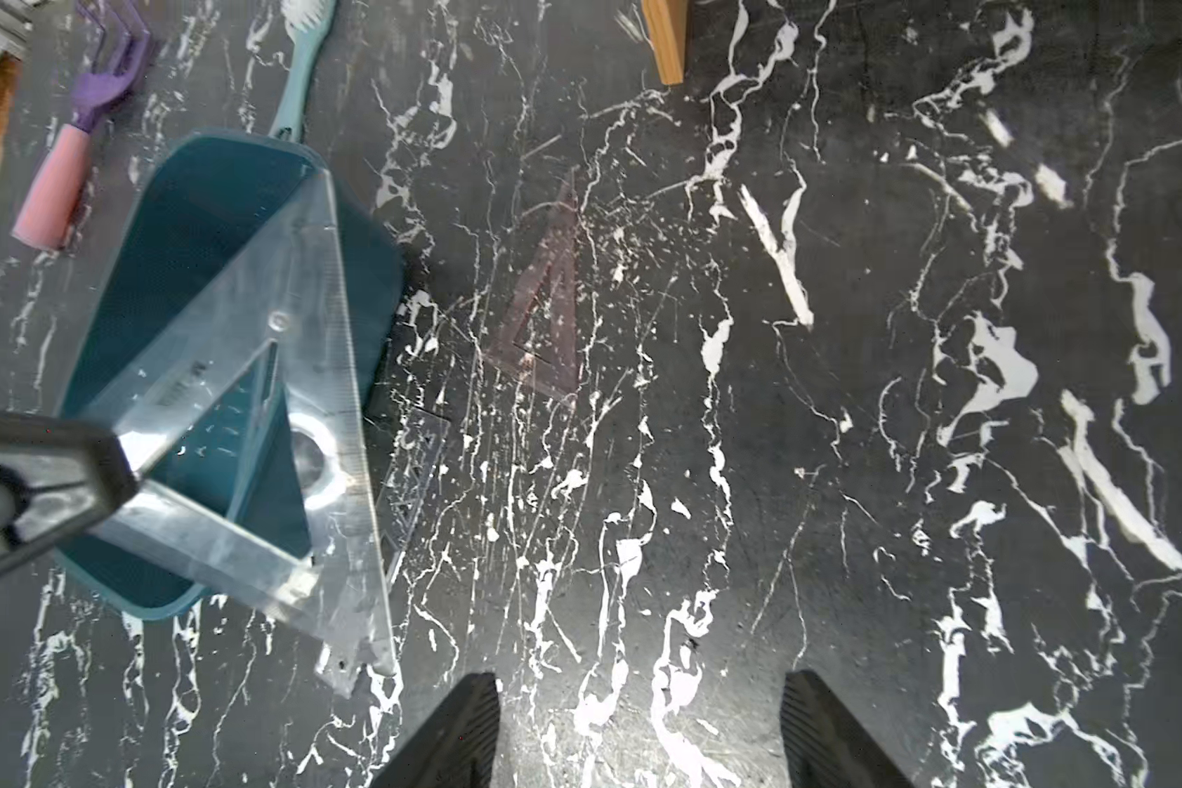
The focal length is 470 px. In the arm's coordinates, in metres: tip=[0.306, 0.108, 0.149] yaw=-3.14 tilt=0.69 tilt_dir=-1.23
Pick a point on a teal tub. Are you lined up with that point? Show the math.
Teal tub: pixel (184, 218)
Going straight down, the gripper lands at: (729, 596)
Gap right in the picture ≈ -0.363 m
Gap up in the picture ≈ 0.221 m
Picture right, in the arm's axes = (cos(yaw), sin(yaw)) = (cos(-3.14), sin(-3.14)) = (-1.000, -0.002)
Picture up, in the arm's axes = (-sin(yaw), cos(yaw)) = (0.002, -1.000)
Move = gap right · picture right + gap up · picture up = -0.363 · (-1.000, -0.002) + 0.221 · (0.002, -1.000) = (0.363, -0.220) m
New position = tip + move = (0.306, 0.108) + (0.363, -0.220) = (0.669, -0.112) m
Distance to move = √(0.363² + (-0.220)²) = 0.424 m
Lined up (within 0.02 m)? 0.424 ≥ 0.02, so no
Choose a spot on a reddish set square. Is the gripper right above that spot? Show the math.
Reddish set square: pixel (546, 314)
Going straight down, the gripper lands at: (729, 596)
Gap right in the picture ≈ -0.104 m
Gap up in the picture ≈ 0.144 m
Picture right, in the arm's axes = (cos(yaw), sin(yaw)) = (cos(-3.14), sin(-3.14)) = (-1.000, -0.002)
Picture up, in the arm's axes = (-sin(yaw), cos(yaw)) = (0.002, -1.000)
Move = gap right · picture right + gap up · picture up = -0.104 · (-1.000, -0.002) + 0.144 · (0.002, -1.000) = (0.104, -0.144) m
New position = tip + move = (0.306, 0.108) + (0.104, -0.144) = (0.410, -0.036) m
Distance to move = √(0.104² + (-0.144)²) = 0.178 m
Lined up (within 0.02 m)? 0.178 ≥ 0.02, so no
